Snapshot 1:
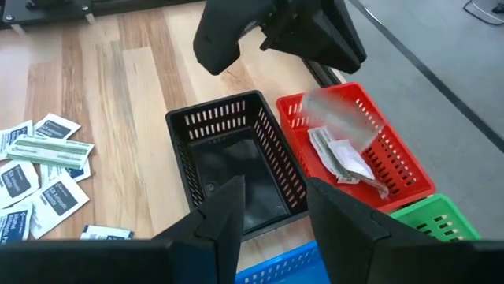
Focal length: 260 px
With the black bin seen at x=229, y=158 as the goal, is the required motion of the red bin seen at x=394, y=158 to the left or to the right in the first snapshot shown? left
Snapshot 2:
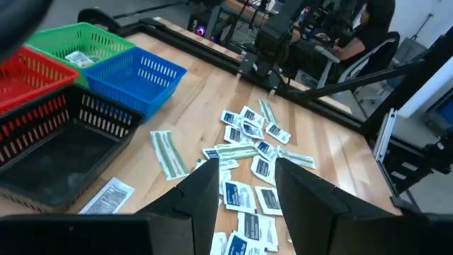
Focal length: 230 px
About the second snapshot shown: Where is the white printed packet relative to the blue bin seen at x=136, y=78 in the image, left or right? right
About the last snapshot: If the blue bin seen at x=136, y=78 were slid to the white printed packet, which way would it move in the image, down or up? down
